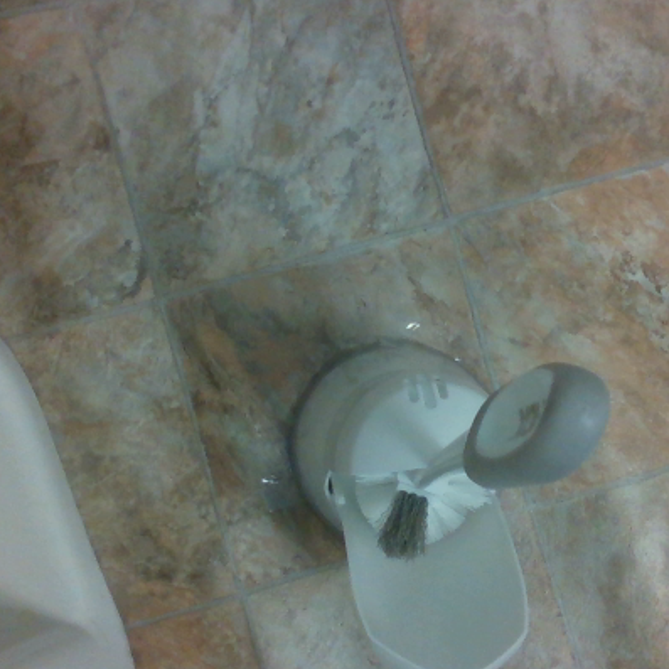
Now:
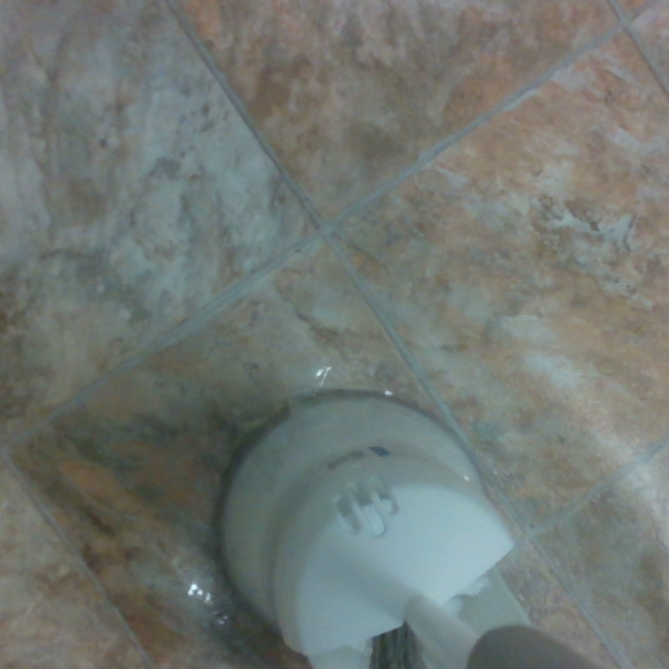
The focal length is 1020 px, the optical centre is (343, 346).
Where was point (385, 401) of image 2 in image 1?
[452, 363]
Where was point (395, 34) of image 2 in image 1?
[552, 94]
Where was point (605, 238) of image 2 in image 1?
[664, 301]
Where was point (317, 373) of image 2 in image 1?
[408, 325]
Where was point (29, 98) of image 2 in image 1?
[270, 54]
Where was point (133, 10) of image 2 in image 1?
[366, 16]
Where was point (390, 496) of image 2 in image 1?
[444, 387]
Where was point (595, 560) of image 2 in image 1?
[574, 545]
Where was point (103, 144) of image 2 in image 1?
[309, 104]
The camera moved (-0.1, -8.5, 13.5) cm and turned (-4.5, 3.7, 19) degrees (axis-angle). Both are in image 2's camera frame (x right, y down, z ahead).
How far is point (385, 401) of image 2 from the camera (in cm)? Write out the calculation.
Match in image 1: (452, 363)
Lens distortion: small
With the camera's turn undone = (452, 363) rotated by (4.5, -3.7, -19) degrees = (374, 259)
Disparity in y = 259 − 401 = -142 px
Pixels from centre = 259 − 346 = -87 px
Depth = (focal length × move down − pixels from centre × move ahead) ÷ disparity = (1020 × (-8.5) − (-87) × 13.5) ÷ (-142) = (-8670 − (-1174.5)) ÷ (-142) = -7495.5 ÷ (-142) = 52.8 cm
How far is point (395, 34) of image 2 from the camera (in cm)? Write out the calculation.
Match in image 1: (552, 94)
Lens distortion: small
With the camera's turn undone = (552, 94) rotated by (4.5, -3.7, -19) degrees = (382, -34)
Disparity in y = -34 − 34 = -68 px
Pixels from centre = -34 − 346 = -380 px
Depth = (focal length × move down − pixels from centre × move ahead) ÷ disparity = (1020 × (-8.5) − (-380) × 13.5) ÷ (-68) = (-8670 − (-5130)) ÷ (-68) = -3540 ÷ (-68) = 52.1 cm
